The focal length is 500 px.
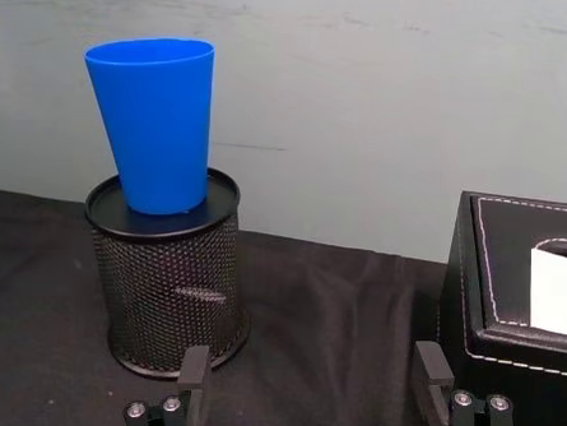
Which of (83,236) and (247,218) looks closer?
(83,236)

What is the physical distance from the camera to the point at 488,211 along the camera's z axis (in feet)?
0.878

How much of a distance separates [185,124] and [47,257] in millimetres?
219

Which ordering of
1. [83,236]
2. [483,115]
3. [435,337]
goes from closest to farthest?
[435,337]
[83,236]
[483,115]

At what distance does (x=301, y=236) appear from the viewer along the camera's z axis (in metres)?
0.790

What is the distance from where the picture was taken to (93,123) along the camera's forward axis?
30.81 inches

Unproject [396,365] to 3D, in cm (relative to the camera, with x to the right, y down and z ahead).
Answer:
(6.7, 9.0, 30.1)

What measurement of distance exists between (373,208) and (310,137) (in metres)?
0.141

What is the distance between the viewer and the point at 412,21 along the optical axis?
1.960 ft

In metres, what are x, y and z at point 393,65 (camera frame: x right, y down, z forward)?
(0.138, -0.186, 0.628)

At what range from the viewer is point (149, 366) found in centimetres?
28.9

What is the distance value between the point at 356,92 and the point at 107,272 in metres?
0.474

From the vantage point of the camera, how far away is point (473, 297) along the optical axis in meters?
0.207

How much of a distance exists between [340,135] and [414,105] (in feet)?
0.349

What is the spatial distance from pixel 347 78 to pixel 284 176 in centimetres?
17.4

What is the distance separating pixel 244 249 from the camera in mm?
405

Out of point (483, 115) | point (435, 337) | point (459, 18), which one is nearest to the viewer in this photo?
point (435, 337)

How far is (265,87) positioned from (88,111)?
29.5 centimetres

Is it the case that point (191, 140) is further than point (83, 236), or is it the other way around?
point (83, 236)

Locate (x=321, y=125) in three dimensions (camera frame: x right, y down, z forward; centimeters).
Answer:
(5.3, -12.1, 69.1)

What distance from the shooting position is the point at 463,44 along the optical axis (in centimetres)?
59.6

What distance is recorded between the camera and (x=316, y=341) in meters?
0.316

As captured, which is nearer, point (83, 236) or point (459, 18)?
point (83, 236)
